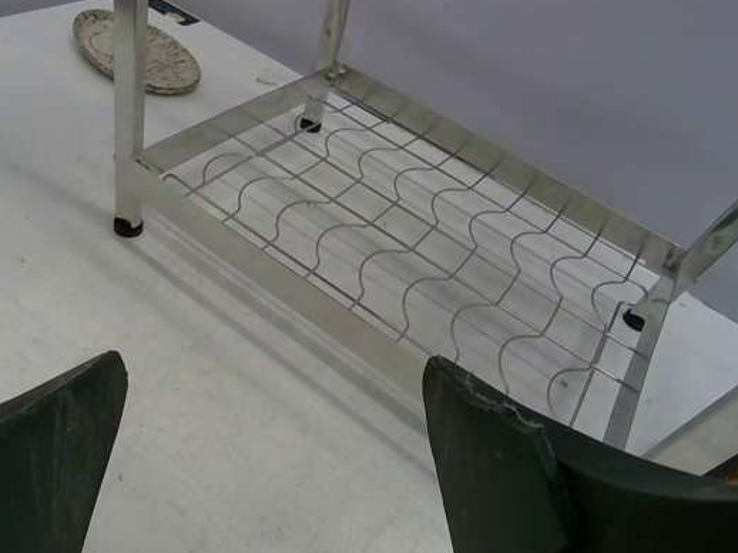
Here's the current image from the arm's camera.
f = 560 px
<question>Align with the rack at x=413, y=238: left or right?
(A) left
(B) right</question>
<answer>B</answer>
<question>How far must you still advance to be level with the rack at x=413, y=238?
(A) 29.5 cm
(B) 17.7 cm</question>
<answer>A</answer>
